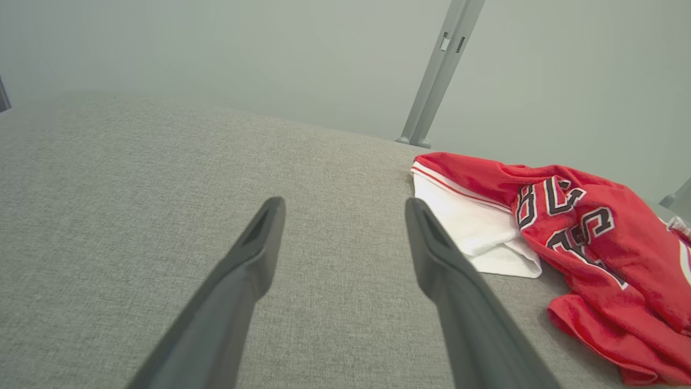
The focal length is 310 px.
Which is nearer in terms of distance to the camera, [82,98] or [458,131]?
[82,98]

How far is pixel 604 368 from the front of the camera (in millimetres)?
208

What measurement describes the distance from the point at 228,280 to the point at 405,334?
0.15 metres

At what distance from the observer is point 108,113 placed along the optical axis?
1.015 feet

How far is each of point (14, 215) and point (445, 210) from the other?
13.44 inches

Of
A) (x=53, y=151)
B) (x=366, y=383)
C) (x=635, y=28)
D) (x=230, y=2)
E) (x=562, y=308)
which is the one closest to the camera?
(x=366, y=383)

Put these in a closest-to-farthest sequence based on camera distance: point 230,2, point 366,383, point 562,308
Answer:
point 366,383
point 562,308
point 230,2

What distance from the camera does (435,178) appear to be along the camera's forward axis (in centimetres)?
33.2

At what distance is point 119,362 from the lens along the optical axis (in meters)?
0.14

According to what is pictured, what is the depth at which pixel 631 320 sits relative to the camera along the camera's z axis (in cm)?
20.0

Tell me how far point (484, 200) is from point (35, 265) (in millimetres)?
373

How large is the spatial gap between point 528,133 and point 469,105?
0.20 meters

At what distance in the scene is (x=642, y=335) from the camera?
0.19m

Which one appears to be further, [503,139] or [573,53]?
[503,139]

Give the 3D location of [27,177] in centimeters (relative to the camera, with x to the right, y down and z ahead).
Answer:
(-24.5, -1.3, 21.3)

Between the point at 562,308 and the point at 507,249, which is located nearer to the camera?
the point at 562,308

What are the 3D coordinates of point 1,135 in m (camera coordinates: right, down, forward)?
(-0.309, -0.053, 0.244)

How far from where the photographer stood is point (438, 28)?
2.046ft

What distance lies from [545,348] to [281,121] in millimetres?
365

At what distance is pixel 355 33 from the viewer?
0.61 m

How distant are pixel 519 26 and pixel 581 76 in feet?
0.70

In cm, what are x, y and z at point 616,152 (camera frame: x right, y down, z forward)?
(76.5, -11.9, 84.7)

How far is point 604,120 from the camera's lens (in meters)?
0.78
